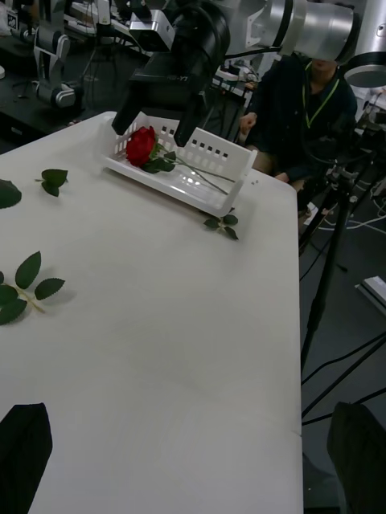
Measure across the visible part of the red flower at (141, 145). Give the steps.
Physical span ≈ 6.1 cm
Opposite edges: (129, 141), (151, 149)
Apparent span = √((151 − 129)² + (149 − 141)²) = 23 px
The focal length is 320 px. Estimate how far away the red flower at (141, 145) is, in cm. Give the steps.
Distance from the camera = focal length × physical span ÷ apparent span = 320 × 6.1 ÷ 23 = 84.9 cm
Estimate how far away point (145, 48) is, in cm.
39.3
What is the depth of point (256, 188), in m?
1.01
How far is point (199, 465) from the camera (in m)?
0.36
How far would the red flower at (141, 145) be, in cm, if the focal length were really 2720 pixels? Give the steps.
Distance from the camera = focal length × physical span ÷ apparent span = 2720 × 6.1 ÷ 23 = 721.4 cm
